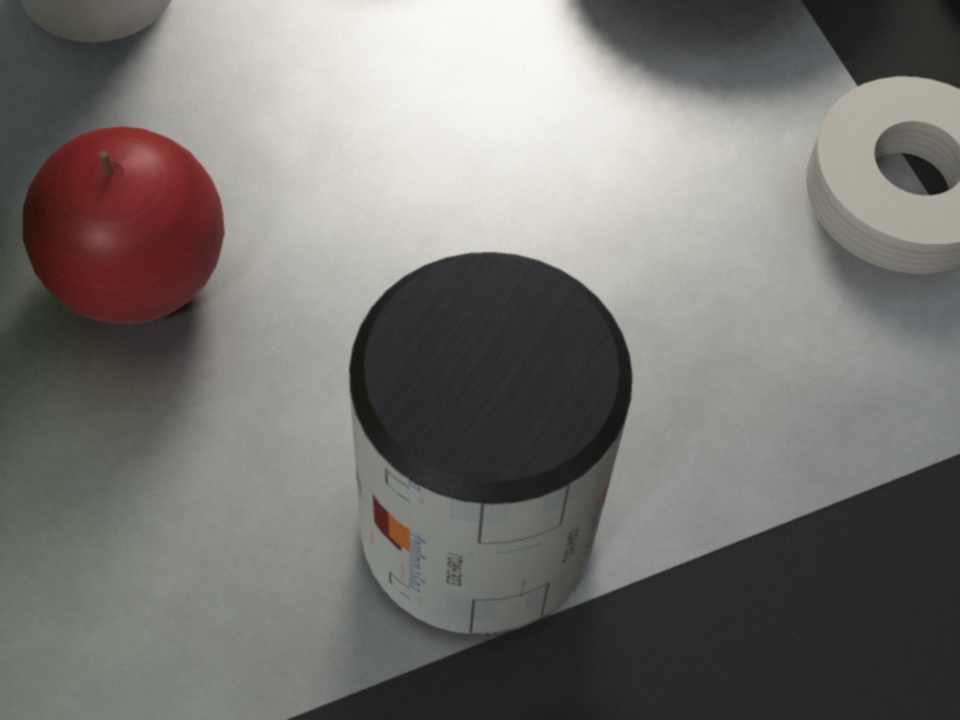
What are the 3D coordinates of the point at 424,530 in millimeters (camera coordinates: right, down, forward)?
(-15, 45, 426)

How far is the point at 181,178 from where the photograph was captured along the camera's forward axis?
506mm

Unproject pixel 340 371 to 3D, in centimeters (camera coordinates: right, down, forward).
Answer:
(-4.7, 0.4, 53.5)

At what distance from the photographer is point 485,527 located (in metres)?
0.41

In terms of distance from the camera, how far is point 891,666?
49.3 cm

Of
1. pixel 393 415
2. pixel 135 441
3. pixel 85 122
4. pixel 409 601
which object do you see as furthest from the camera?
pixel 85 122

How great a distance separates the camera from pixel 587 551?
0.48 m

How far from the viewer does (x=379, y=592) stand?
49.9cm

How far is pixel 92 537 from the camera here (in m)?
0.50

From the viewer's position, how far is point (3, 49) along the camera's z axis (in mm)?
594

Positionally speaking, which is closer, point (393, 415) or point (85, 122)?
point (393, 415)

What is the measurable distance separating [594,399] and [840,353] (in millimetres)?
165

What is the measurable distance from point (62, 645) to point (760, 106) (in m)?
0.31

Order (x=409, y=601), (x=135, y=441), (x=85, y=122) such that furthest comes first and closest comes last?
(x=85, y=122), (x=135, y=441), (x=409, y=601)

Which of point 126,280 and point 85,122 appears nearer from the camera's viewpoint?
point 126,280

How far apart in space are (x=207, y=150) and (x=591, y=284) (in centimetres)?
14.7

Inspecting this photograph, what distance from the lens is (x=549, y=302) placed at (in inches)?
16.65

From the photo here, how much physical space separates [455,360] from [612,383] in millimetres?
41

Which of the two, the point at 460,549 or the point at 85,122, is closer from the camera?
the point at 460,549

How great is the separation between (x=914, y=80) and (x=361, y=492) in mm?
267

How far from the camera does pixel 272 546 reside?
0.51m

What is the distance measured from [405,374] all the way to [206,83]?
0.22 metres

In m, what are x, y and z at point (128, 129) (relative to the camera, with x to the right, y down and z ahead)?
(-0.113, -0.074, 0.516)
